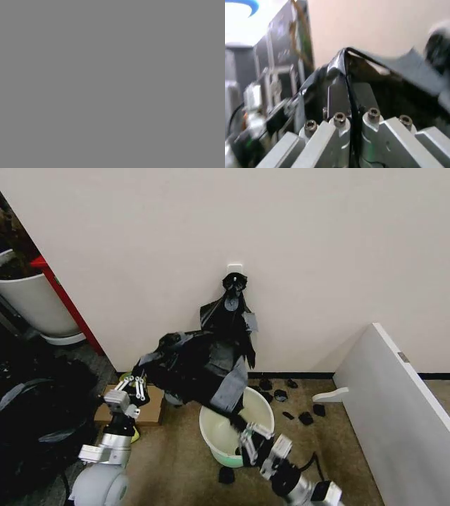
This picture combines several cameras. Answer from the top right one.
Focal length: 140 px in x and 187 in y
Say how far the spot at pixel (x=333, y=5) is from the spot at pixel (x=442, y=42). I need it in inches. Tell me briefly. 18.7 in
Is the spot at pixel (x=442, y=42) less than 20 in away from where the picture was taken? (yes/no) yes
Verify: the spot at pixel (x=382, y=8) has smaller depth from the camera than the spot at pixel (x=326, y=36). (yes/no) yes
